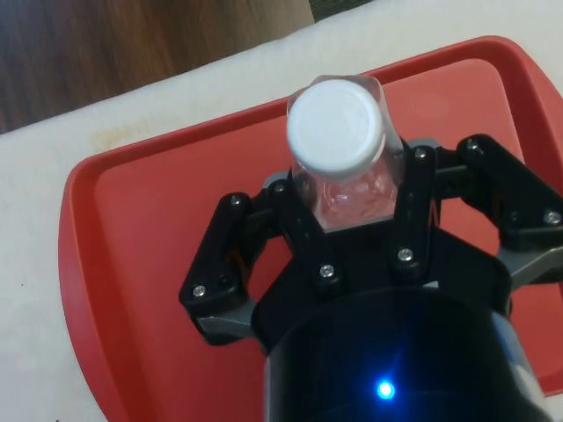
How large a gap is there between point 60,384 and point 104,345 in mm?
66

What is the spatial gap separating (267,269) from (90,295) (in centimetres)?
13.5

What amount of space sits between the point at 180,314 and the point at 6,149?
194 mm

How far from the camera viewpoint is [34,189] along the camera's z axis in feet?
1.423

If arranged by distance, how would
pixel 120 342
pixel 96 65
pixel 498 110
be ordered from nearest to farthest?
pixel 498 110
pixel 120 342
pixel 96 65

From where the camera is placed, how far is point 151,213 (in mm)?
421

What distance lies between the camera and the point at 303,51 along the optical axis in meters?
0.404

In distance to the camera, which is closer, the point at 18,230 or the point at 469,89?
the point at 469,89

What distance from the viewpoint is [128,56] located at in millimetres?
444

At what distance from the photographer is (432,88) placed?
393mm

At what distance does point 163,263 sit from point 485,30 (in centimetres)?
29.7

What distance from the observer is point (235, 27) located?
0.430m

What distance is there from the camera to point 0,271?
43.9 cm

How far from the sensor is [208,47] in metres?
0.433

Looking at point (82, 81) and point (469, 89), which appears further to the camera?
point (82, 81)

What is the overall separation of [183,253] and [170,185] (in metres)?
0.054

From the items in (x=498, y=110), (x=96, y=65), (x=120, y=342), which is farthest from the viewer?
(x=96, y=65)

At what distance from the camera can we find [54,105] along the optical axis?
45.5 centimetres

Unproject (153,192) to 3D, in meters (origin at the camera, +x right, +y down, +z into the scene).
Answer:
(-0.102, -0.022, 0.421)

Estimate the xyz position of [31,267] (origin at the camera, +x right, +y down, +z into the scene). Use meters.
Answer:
(-0.203, 0.038, 0.436)

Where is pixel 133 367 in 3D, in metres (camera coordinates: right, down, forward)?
(-0.117, 0.115, 0.421)

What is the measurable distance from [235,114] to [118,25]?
138mm

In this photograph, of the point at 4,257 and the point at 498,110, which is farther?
the point at 4,257
